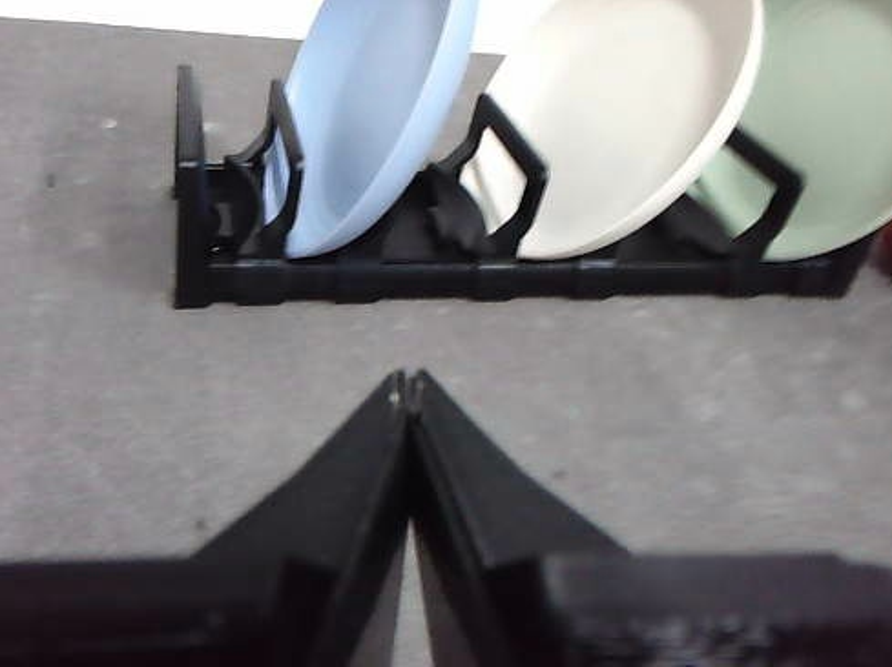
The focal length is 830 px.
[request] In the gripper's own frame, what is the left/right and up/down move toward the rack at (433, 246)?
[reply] right by 1.5 cm, down by 10.4 cm
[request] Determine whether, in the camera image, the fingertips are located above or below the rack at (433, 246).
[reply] below
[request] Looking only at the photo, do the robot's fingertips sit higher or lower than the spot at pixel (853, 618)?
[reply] higher
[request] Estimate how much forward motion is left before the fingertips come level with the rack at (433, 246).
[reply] ~32.9 cm
